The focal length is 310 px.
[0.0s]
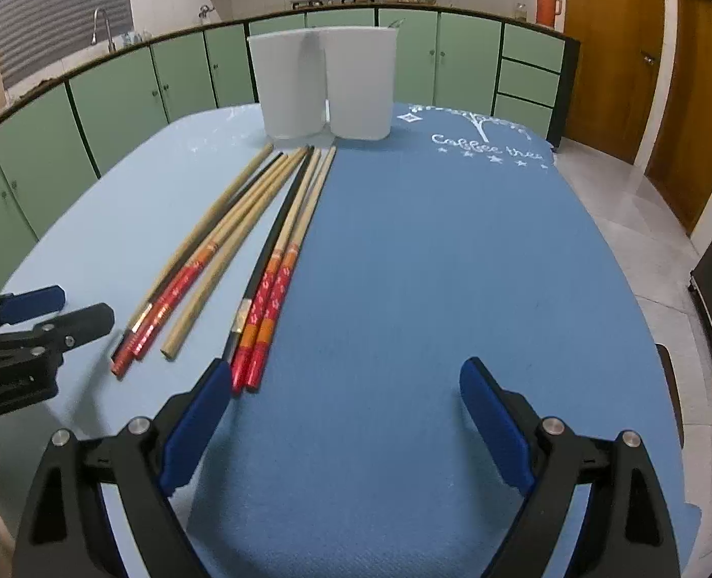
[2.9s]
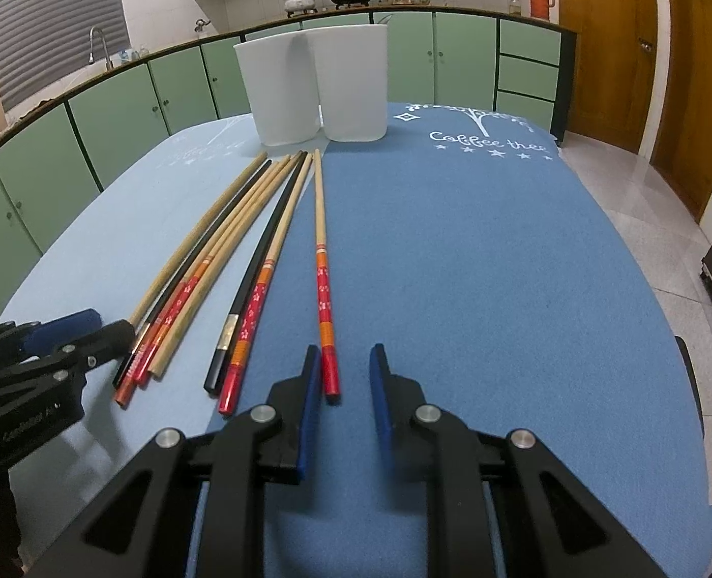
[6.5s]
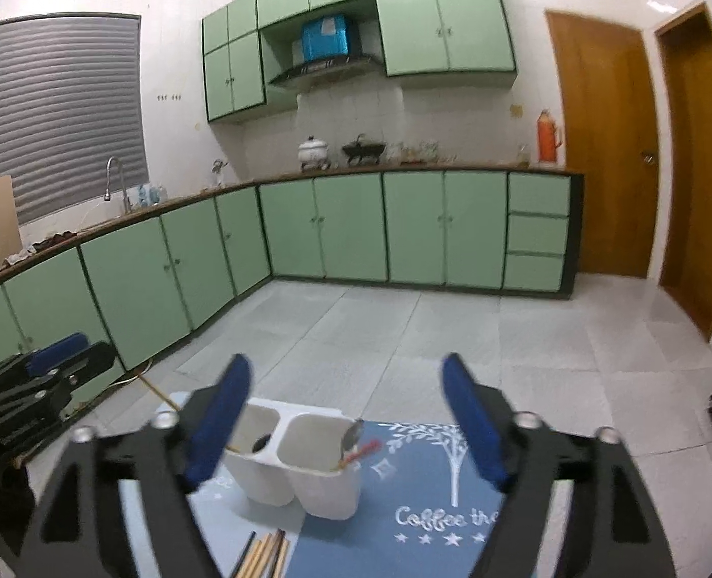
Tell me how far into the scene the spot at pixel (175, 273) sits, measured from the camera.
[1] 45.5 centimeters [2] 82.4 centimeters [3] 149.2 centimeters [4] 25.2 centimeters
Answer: [3]
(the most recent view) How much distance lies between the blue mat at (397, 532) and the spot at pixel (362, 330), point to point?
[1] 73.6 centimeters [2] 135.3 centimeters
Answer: [2]
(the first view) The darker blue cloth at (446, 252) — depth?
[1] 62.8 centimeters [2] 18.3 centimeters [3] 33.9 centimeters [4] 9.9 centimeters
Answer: [2]
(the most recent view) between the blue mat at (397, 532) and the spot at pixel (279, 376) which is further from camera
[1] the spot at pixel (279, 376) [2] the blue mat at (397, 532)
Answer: [1]
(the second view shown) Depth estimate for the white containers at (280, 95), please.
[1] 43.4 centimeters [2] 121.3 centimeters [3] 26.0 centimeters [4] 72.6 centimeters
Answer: [3]
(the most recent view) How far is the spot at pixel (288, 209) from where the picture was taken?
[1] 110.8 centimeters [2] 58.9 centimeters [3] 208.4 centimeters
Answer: [3]
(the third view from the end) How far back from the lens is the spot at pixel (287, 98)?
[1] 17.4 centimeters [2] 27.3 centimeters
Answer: [2]
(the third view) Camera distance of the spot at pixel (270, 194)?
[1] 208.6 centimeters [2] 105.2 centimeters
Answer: [1]
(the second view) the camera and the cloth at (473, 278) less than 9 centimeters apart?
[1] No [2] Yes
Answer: [1]
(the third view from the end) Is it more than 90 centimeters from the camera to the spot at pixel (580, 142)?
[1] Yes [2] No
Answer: [1]
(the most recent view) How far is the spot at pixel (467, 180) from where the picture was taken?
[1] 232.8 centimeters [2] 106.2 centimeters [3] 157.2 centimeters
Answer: [3]
